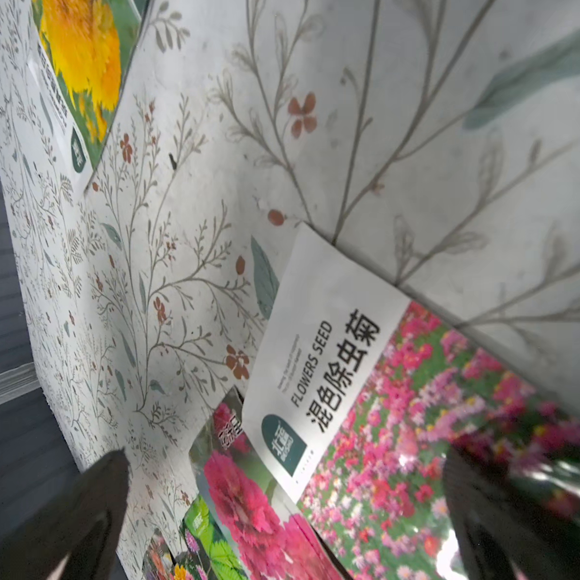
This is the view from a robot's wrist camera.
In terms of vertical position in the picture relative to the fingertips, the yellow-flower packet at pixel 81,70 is further up.
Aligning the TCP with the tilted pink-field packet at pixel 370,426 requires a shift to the right.
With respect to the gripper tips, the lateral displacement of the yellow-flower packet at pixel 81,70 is 127 mm left.
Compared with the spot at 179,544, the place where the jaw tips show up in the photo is higher.
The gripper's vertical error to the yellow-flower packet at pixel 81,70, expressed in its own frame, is 105 mm up.
